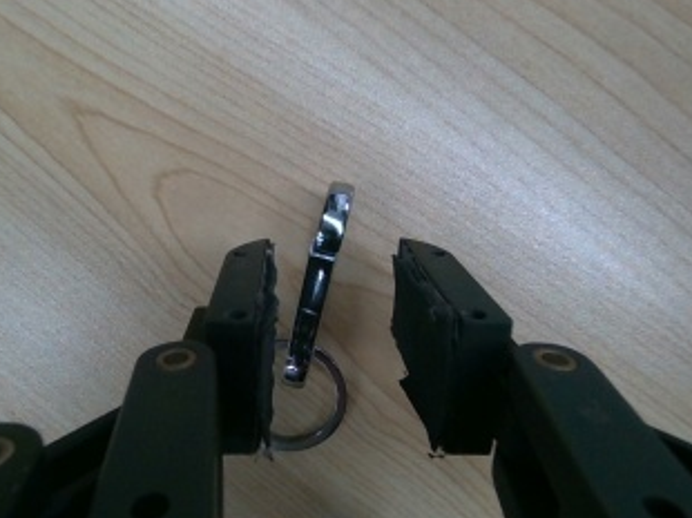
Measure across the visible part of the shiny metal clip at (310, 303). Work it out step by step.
Actual size ≈ 5.0 cm
Endpoints: (290, 380), (343, 184)
Apparent size = √((343 − 290)² + (380 − 184)²) = 203 px
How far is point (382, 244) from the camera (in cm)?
12.4
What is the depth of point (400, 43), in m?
0.124
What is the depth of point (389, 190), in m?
0.124
